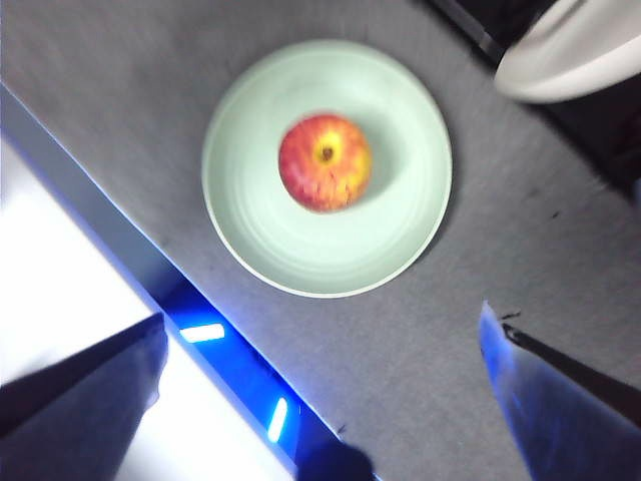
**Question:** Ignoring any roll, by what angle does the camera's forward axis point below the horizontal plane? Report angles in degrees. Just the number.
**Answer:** 85

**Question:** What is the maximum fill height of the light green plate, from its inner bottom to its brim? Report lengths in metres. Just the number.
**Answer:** 0.020

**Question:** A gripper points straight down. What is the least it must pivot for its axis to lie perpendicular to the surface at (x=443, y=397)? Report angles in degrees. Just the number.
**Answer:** 0

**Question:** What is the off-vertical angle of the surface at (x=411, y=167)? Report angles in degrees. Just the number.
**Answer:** 72

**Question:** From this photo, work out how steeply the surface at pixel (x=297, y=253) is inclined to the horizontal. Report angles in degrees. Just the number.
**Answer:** 6

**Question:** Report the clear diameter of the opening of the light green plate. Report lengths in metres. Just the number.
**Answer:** 0.193

